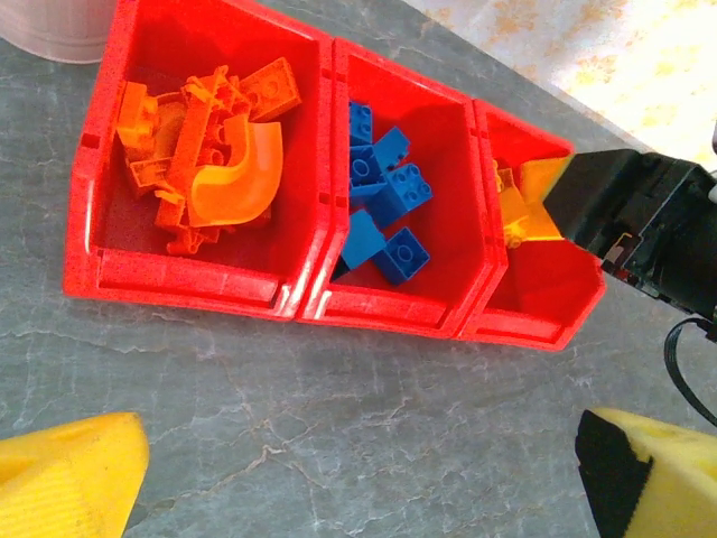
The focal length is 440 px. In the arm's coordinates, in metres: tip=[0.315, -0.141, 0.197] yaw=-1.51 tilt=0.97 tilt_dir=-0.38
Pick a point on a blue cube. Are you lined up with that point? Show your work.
Blue cube: at (404, 257)
Spot straight below the gripper: (185, 443)
Gap right in the picture ~ 0.136 m
Gap up in the picture ~ 0.131 m
Picture right, in the arm's axes = (cos(yaw), sin(yaw)) = (cos(-1.51), sin(-1.51)) = (0.061, -0.998)
Picture up, in the arm's axes = (-sin(yaw), cos(yaw)) = (0.998, 0.061)
Move = gap right * picture right + gap up * picture up = 0.136 * (0.061, -0.998) + 0.131 * (0.998, 0.061) = (0.139, -0.128) m
Target = tip + move = (0.315, -0.141) + (0.139, -0.128) = (0.454, -0.269) m
Distance to move = sqrt(0.139**2 + (-0.128)**2) = 0.189 m
Lined up (within 0.02 m)? 0.189 >= 0.02, so no
